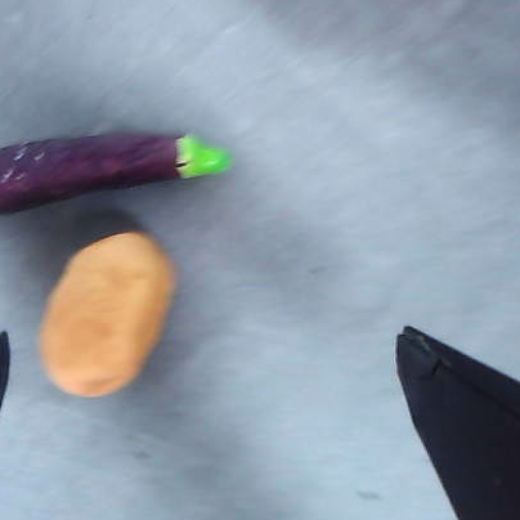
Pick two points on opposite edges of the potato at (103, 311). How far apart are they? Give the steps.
Real span ~ 6.5 cm
Opposite edges: (57, 285), (156, 342)
Apparent span = sqrt((156 - 57)**2 + (342 - 285)**2) = 114 px
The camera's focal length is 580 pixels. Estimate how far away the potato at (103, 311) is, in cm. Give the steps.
Distance from the camera = focal length * real span / apparent span = 580 * 6.5 / 114 = 33.1 cm
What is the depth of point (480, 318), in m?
0.325
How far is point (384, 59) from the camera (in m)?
0.376
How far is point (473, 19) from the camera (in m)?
0.372
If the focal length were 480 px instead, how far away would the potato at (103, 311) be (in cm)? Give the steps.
Distance from the camera = focal length * real span / apparent span = 480 * 6.5 / 114 = 27.4 cm
